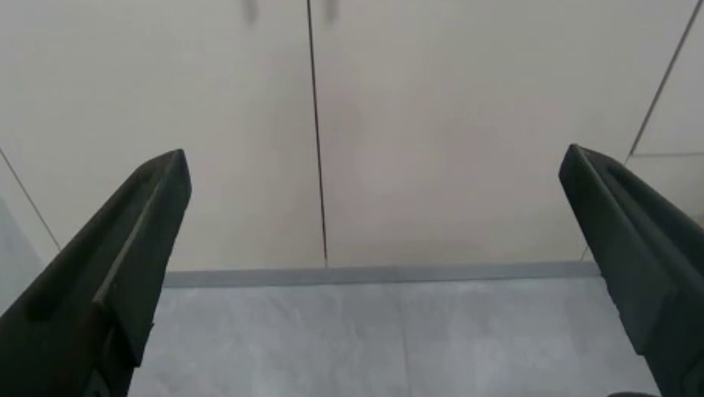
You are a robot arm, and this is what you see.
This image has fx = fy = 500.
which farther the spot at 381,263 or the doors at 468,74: spot at 381,263
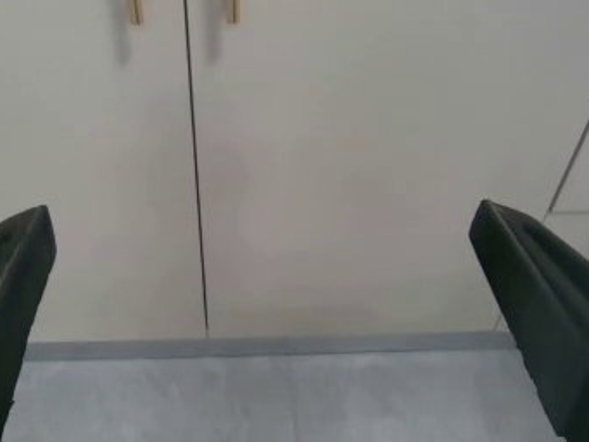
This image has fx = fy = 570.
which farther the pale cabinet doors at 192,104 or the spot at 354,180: spot at 354,180
